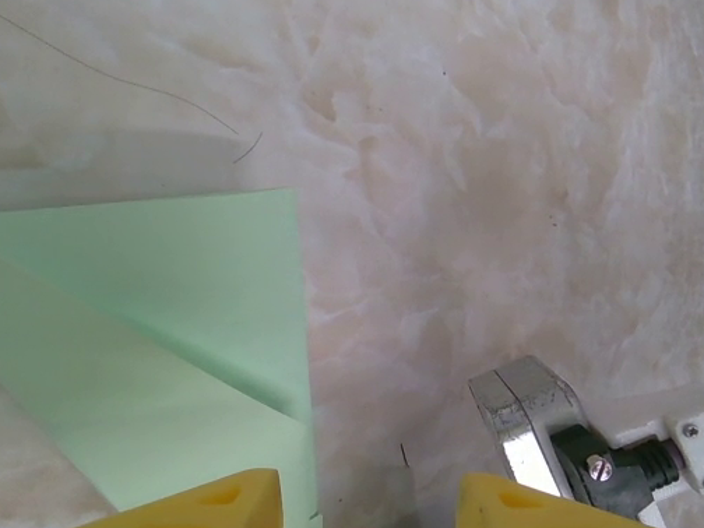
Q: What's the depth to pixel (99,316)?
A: Close to 12.7 centimeters.
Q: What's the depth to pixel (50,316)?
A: Close to 12.1 centimeters.
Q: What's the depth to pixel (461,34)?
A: Close to 21.8 centimeters.
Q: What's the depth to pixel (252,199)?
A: Close to 15.5 centimeters.
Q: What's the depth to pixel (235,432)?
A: Close to 15.1 centimeters.
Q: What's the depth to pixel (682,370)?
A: Close to 39.8 centimeters.
